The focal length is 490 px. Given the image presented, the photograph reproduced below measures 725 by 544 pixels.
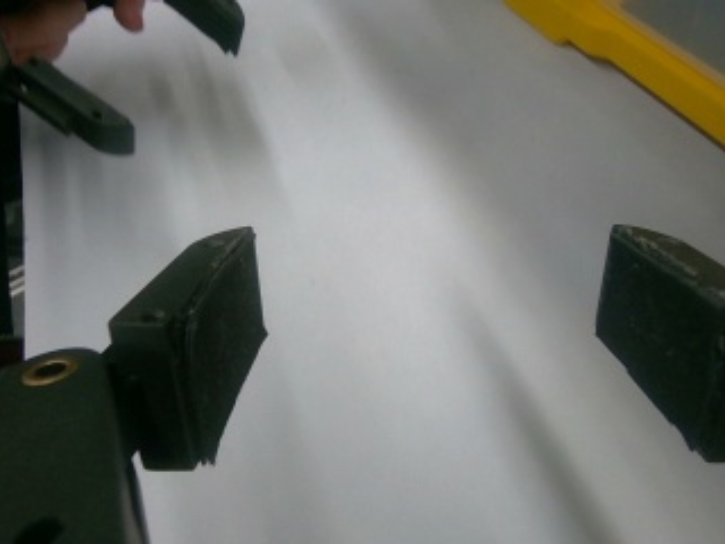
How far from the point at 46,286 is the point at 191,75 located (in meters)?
0.152

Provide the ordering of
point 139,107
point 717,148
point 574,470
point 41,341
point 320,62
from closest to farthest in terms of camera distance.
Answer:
1. point 574,470
2. point 717,148
3. point 41,341
4. point 320,62
5. point 139,107

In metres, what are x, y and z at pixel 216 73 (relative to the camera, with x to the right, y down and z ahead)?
(-0.089, -0.122, 0.308)

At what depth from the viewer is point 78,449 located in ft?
0.192

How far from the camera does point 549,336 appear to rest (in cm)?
16.6

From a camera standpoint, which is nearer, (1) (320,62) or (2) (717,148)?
(2) (717,148)

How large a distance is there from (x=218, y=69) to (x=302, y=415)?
231 mm

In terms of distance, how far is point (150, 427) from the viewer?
0.074 metres

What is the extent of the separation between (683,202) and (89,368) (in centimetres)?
19.5

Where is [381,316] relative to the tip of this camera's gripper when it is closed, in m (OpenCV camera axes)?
(-0.009, 0.010, 0.078)

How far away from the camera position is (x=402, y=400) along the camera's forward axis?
170mm

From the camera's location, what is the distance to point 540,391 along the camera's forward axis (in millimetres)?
158

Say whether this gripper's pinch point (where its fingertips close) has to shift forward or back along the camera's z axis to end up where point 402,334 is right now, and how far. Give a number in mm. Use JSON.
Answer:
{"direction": "forward", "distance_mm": 71}

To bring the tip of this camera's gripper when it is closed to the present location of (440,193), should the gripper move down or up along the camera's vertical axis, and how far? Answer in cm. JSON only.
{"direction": "up", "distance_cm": 4.0}

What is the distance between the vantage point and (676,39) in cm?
17.8

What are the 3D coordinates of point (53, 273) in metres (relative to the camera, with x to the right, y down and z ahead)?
(-0.153, 0.001, 0.254)

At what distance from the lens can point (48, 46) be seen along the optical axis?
0.251 m

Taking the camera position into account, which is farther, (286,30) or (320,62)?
(286,30)

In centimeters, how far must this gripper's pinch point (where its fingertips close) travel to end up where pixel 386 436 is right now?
7.3

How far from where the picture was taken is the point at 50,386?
0.069 meters

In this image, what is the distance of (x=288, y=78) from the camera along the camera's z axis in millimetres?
285

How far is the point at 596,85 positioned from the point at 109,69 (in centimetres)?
30.7

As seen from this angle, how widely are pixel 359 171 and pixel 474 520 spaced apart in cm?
15.4

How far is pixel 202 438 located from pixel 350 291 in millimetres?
126

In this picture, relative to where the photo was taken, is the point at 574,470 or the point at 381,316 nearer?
the point at 574,470

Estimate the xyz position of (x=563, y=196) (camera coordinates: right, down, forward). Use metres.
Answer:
(0.081, -0.031, 0.193)

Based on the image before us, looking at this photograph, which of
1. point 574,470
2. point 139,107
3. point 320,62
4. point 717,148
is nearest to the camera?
point 574,470
